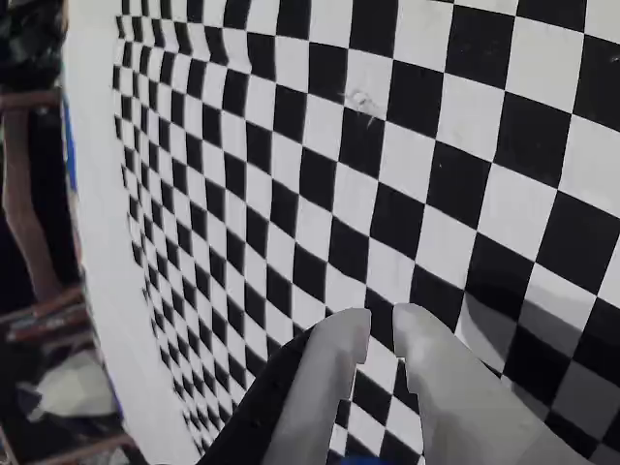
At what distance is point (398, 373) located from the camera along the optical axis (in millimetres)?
190

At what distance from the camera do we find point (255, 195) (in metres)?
0.234

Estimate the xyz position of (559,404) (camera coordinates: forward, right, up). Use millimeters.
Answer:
(136, 61, -51)

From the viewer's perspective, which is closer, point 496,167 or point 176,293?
point 496,167

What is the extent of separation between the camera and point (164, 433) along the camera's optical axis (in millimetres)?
526

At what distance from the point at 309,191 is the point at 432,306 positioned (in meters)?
0.066

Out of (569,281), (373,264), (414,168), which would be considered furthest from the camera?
(373,264)

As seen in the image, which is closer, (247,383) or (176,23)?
(176,23)

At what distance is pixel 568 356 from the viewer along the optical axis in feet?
0.430

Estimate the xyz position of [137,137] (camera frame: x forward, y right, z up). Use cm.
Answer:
(34.4, -14.9, 6.5)

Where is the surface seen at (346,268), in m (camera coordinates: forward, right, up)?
(0.196, -0.001, -0.015)

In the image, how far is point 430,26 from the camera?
140 millimetres

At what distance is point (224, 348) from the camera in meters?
0.308

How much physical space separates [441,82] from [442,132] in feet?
0.047

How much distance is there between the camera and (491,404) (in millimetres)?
78

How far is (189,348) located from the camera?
0.362 m

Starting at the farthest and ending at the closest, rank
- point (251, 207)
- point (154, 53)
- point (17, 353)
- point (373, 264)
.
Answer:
point (17, 353) > point (154, 53) > point (251, 207) > point (373, 264)

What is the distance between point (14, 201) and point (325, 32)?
781 mm

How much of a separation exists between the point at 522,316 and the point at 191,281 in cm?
23.4

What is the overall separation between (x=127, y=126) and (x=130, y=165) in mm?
32

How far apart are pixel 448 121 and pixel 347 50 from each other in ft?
0.150

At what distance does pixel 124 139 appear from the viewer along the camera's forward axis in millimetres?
368

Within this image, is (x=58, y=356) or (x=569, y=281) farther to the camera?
(x=58, y=356)
